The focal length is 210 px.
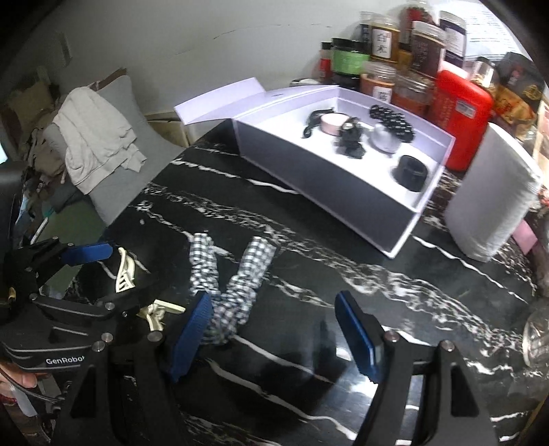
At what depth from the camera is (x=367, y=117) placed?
298 millimetres

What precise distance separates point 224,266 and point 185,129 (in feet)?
2.829

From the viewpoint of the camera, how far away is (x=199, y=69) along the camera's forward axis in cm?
52.8

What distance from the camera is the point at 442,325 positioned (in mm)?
127

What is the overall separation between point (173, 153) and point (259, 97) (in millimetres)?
650

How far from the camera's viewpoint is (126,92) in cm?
57.4

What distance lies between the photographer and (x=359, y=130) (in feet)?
0.787

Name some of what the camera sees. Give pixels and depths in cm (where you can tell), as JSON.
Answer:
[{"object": "red canister", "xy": [462, 120]}, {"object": "white paper roll", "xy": [491, 199]}, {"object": "pink round case", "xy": [333, 122], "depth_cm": 27.3}, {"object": "open lavender box", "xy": [329, 185], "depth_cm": 18.0}]

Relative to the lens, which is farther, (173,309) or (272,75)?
(272,75)

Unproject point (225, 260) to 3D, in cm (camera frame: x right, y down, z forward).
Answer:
(-4.2, 2.1, 18.5)

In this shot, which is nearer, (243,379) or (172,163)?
(243,379)

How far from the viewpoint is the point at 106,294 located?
0.172 metres

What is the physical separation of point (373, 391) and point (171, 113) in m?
1.060

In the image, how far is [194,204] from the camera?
9.08 inches

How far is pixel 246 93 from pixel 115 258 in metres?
0.456

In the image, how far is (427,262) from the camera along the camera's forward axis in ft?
0.532

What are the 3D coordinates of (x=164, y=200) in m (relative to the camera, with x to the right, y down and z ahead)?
(-0.139, -0.048, 0.243)

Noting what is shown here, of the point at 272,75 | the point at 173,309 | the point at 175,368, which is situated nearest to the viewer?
the point at 175,368
